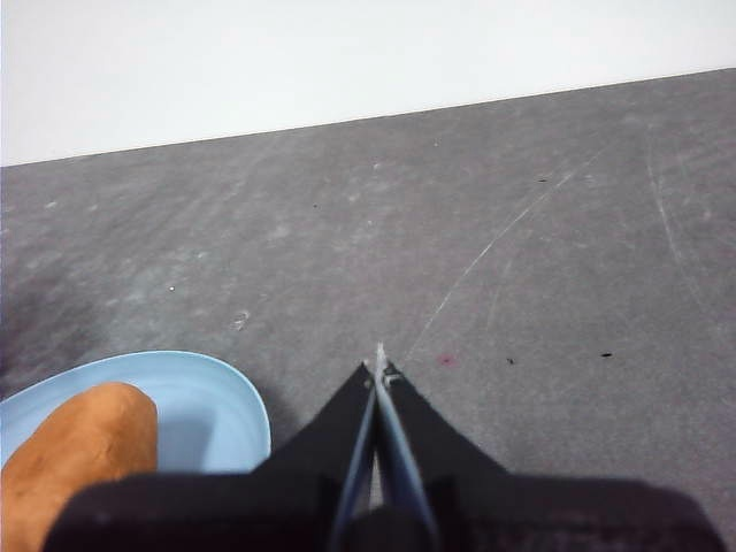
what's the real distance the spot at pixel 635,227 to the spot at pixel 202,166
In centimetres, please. about 53.6 centimeters
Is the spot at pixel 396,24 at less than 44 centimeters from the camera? no
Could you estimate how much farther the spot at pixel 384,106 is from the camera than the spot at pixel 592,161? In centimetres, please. about 25.0 centimeters
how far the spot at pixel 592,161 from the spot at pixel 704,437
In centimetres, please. about 32.8 centimeters
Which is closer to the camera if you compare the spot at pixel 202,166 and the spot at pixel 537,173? the spot at pixel 537,173
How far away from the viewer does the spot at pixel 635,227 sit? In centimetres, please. about 39.6 centimeters
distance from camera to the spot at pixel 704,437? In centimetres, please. about 24.0 centimeters
